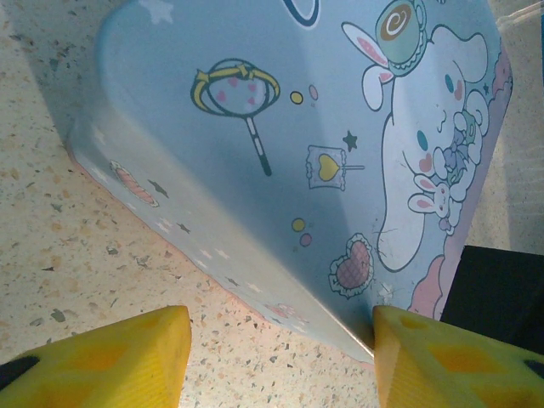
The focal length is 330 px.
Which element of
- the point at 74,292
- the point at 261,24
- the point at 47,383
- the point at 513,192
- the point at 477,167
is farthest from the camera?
the point at 513,192

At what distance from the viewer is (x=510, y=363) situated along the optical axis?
0.061 metres

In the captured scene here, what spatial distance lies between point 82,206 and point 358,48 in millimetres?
106

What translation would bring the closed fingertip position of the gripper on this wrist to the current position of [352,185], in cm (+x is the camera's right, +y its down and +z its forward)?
(2.2, -3.9, 0.3)

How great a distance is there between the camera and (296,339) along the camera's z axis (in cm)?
17.2

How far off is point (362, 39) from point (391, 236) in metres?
0.062

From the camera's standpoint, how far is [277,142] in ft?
0.268

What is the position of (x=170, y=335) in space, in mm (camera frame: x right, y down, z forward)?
(-24, 31, 78)

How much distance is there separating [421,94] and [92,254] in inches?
5.19

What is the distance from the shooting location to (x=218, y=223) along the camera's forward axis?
8.2cm

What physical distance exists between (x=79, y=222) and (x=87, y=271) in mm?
18

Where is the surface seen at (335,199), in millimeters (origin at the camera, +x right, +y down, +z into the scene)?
(18, -1, 92)

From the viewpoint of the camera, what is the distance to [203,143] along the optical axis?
7.2cm

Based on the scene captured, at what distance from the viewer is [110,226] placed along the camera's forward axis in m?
0.122

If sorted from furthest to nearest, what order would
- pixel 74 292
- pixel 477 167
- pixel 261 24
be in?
pixel 477 167 → pixel 74 292 → pixel 261 24

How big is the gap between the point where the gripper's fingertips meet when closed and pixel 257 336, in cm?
7.2

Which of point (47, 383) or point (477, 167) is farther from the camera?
point (477, 167)

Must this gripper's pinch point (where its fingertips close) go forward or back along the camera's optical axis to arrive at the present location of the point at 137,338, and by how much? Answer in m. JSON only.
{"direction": "back", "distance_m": 0.022}

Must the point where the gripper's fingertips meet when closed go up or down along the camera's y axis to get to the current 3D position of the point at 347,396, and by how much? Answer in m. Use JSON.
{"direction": "down", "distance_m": 0.079}

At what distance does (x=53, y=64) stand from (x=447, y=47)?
0.490 ft

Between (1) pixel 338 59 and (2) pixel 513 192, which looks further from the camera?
(2) pixel 513 192

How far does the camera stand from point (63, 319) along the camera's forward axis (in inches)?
4.37

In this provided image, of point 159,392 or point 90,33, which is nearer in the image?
point 159,392

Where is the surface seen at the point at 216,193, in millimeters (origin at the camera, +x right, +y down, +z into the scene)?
(-12, -2, 74)

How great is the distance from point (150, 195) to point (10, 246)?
0.051m

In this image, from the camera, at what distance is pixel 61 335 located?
0.110 meters

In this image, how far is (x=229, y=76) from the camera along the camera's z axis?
0.075 metres
